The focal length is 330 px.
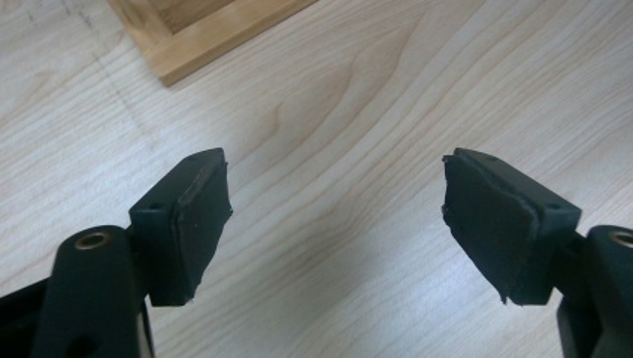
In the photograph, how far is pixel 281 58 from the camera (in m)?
0.191

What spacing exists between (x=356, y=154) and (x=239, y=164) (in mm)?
63

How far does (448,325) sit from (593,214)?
10.0cm

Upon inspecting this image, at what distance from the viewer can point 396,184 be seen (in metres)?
0.173

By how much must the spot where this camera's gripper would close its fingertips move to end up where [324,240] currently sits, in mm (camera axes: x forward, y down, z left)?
(57, 36, 1)

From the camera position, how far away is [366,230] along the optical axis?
0.546 ft

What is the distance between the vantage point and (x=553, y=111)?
187mm

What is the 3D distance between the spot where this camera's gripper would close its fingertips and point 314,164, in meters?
0.067

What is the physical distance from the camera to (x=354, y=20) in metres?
0.199

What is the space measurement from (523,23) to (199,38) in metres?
0.198

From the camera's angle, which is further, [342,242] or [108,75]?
[108,75]

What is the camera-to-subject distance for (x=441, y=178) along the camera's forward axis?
174mm

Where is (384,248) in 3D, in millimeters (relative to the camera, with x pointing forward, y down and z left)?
(164, 35, -34)

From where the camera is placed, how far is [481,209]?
8.8 centimetres

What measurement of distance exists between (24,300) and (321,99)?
152mm

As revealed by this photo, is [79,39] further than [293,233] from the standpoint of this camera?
Yes

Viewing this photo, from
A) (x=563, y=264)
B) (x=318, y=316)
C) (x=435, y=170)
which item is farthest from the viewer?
(x=435, y=170)

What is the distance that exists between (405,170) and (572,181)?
9.3 centimetres

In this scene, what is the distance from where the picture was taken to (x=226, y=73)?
0.615 ft

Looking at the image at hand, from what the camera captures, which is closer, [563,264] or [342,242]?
[563,264]

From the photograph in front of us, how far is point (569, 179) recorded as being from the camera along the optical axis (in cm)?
17.6

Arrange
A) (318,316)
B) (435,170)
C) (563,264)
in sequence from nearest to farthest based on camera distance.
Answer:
(563,264) → (318,316) → (435,170)

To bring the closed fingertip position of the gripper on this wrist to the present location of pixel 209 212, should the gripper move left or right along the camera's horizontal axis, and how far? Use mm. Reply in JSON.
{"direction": "left", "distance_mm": 35}

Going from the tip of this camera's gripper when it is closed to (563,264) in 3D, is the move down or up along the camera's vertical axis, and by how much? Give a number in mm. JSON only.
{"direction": "down", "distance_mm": 23}

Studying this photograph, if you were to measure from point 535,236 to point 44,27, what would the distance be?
26.5cm

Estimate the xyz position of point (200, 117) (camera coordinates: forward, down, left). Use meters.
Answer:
(0.180, -0.035, 0.064)

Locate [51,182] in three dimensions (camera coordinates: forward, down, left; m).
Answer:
(0.169, 0.002, 0.139)
